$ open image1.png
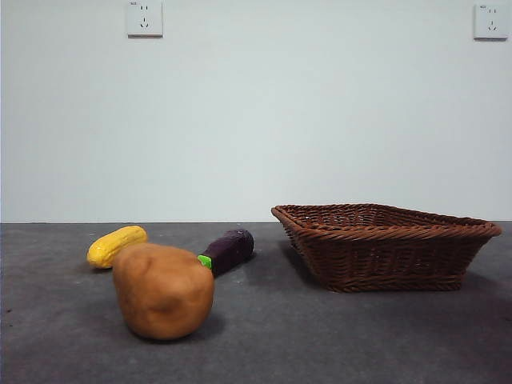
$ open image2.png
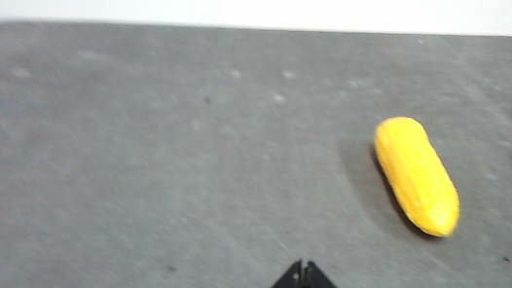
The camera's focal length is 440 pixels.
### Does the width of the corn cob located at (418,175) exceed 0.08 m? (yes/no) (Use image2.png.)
no

